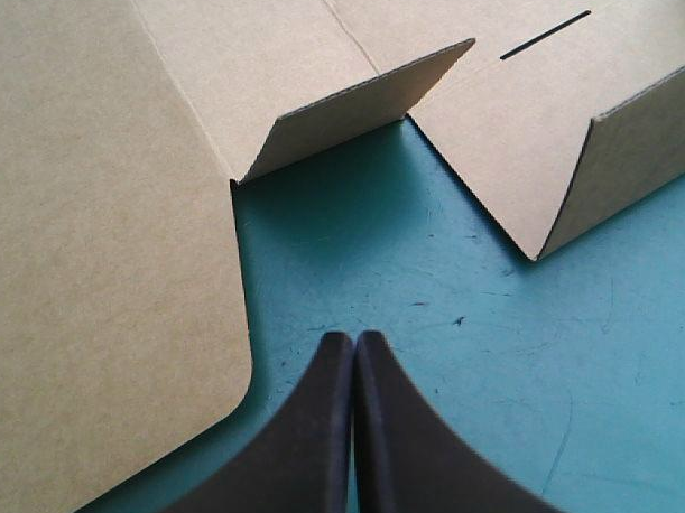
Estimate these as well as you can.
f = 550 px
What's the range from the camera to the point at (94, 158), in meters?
Approximately 0.281 m.
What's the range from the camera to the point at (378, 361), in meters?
Approximately 0.104 m.
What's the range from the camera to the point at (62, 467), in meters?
Approximately 0.228 m.
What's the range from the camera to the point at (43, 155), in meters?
Approximately 0.284 m.
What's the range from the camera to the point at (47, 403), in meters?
Approximately 0.237 m.
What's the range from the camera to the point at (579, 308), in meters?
Approximately 0.247 m.
